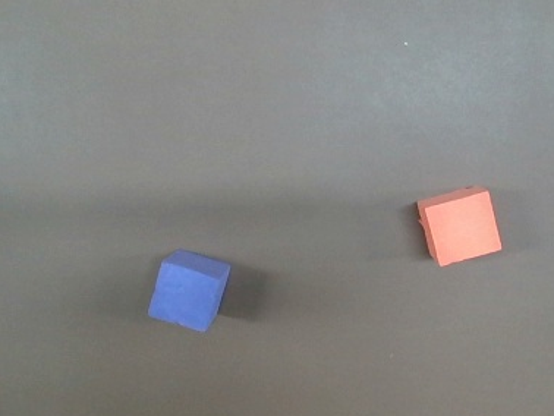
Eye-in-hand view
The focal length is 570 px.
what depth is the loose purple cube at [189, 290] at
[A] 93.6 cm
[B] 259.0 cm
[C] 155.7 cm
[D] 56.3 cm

[D] 56.3 cm

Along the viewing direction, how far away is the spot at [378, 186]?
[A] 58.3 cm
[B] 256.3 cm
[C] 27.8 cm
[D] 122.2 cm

[A] 58.3 cm

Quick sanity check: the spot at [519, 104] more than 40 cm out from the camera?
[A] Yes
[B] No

[A] Yes

